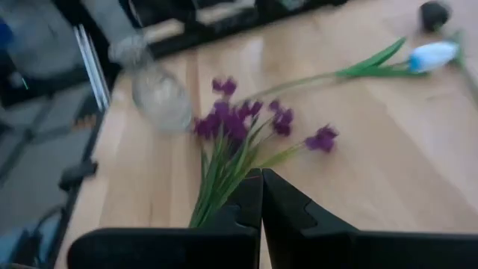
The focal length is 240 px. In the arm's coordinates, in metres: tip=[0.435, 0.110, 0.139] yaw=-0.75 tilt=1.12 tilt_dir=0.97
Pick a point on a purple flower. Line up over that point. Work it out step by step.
Purple flower: pixel (321, 141)
Spot straight below the gripper: (300, 262)
Gap right in the image ≈ 0.044 m
Gap up in the image ≈ 0.113 m
Image right, in the arm's axes = (cos(yaw), sin(yaw)) = (cos(-0.75), sin(-0.75)) = (0.732, -0.682)
Image up, in the arm's axes = (-sin(yaw), cos(yaw)) = (0.682, 0.732)
Move = gap right · image right + gap up · image up = 0.044 · (0.732, -0.682) + 0.113 · (0.682, 0.732) = (0.109, 0.053) m
Target = tip + move = (0.435, 0.110) + (0.109, 0.053) = (0.544, 0.163) m
Length of the move = √(0.109² + 0.053²) = 0.121 m
Lined up before moving (within 0.02 m)? 0.121 ≥ 0.02, so no
